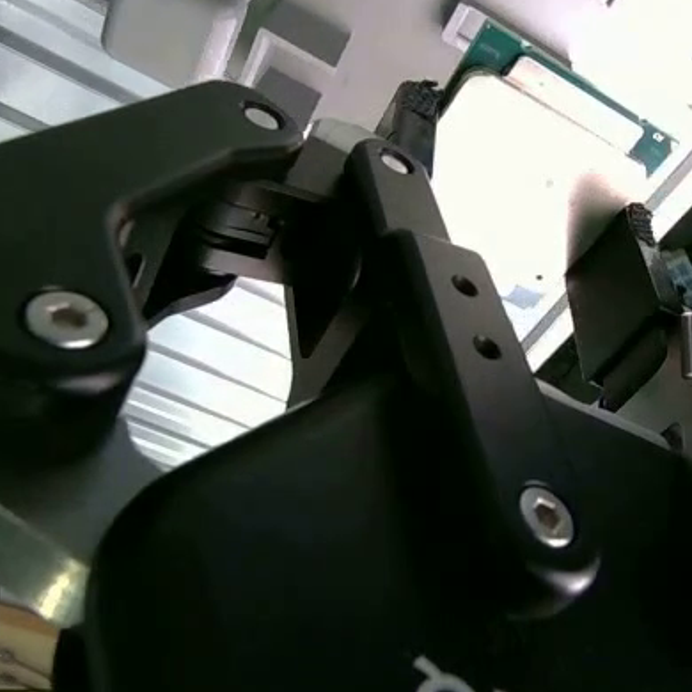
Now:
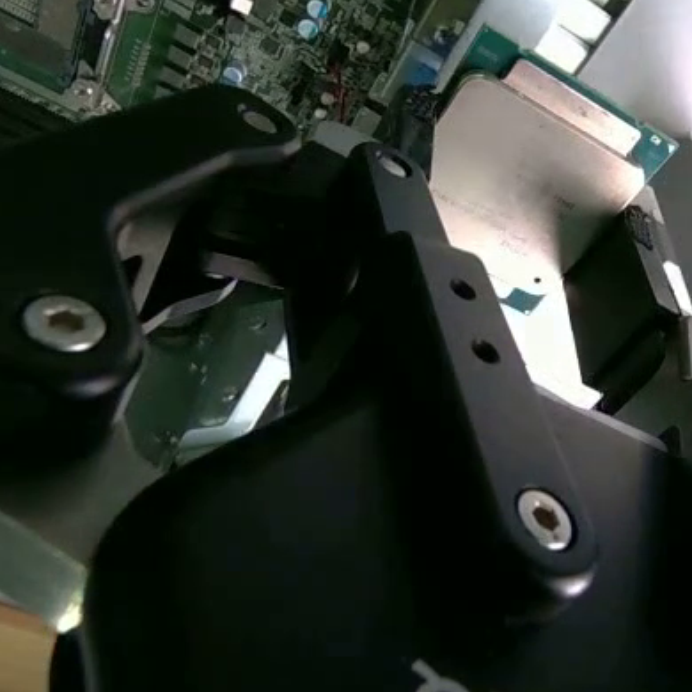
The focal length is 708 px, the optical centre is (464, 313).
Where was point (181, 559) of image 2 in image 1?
on the gripper
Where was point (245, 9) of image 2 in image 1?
out of view
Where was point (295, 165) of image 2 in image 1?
on the gripper
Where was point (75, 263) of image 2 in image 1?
on the gripper
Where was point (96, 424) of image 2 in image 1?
on the gripper
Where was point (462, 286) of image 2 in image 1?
on the gripper
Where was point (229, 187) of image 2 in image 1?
on the gripper
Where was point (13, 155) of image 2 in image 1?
on the gripper
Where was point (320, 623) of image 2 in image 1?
on the gripper
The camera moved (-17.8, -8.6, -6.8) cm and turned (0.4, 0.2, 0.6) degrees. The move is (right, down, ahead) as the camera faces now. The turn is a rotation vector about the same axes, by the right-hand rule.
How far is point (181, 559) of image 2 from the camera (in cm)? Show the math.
Match in image 1: it moves with the camera, so can't triangulate
Depth by eye ≈ 5.6 cm
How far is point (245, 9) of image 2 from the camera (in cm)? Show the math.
Match in image 1: out of view, so can't triangulate
Depth by eye ≈ 27.9 cm
